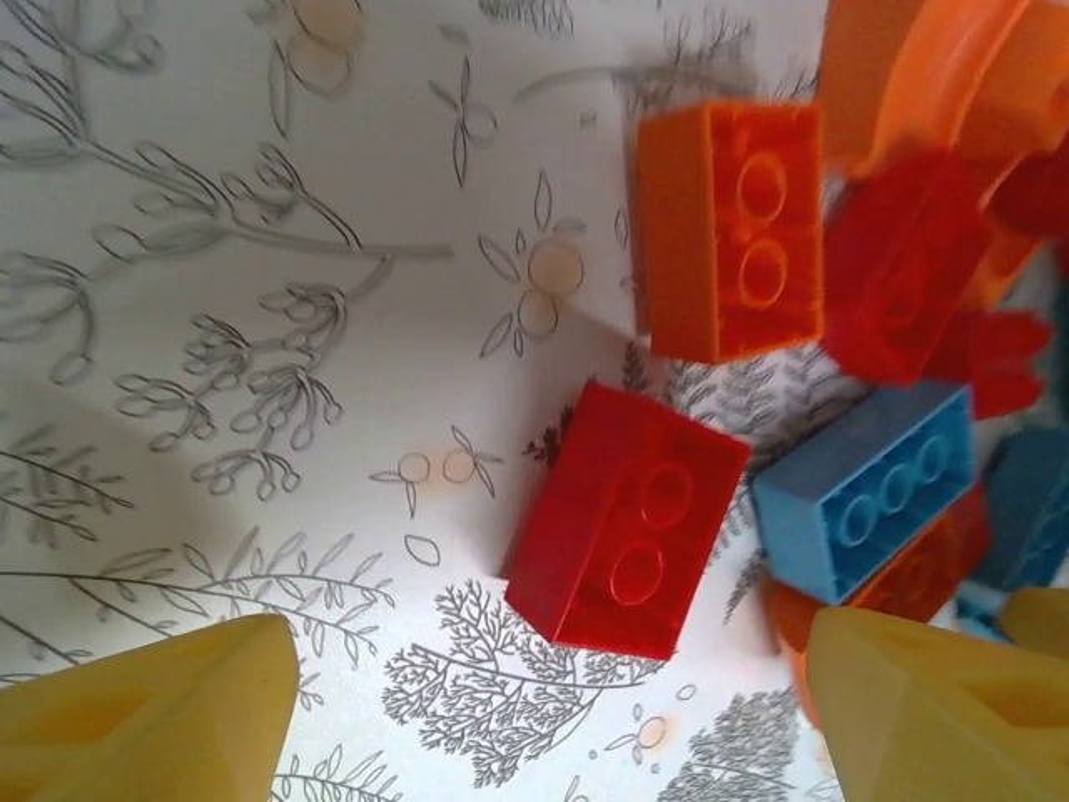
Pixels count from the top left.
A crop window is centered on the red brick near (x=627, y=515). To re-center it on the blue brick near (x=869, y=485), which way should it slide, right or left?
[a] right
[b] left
a

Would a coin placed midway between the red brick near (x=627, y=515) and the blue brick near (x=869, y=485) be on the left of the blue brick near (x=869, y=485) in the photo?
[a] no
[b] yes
b

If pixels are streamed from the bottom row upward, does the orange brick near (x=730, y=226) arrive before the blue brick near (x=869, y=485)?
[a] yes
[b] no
b

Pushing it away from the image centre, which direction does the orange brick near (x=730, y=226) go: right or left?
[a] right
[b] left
a

